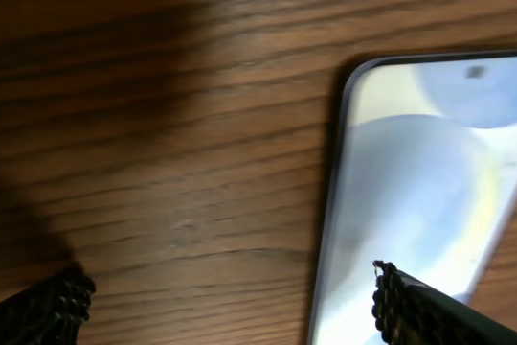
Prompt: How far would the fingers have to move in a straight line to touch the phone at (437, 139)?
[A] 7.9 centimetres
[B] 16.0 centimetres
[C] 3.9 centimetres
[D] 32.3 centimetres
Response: A

